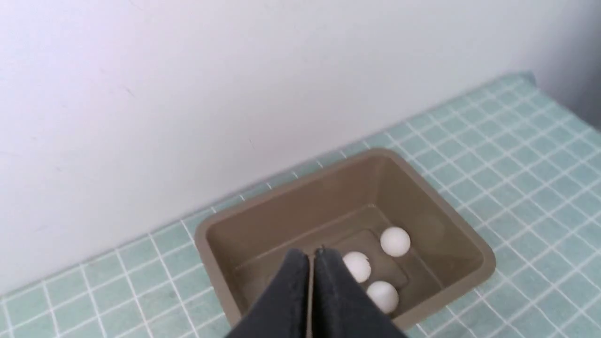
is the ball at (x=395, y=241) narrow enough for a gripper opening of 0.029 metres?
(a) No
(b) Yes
(a) No
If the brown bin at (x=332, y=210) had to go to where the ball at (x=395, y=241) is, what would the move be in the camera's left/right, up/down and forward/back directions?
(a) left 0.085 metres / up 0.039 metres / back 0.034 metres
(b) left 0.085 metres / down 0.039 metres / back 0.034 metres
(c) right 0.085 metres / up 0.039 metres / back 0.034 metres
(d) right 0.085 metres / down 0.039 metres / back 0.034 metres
(d) right 0.085 metres / down 0.039 metres / back 0.034 metres
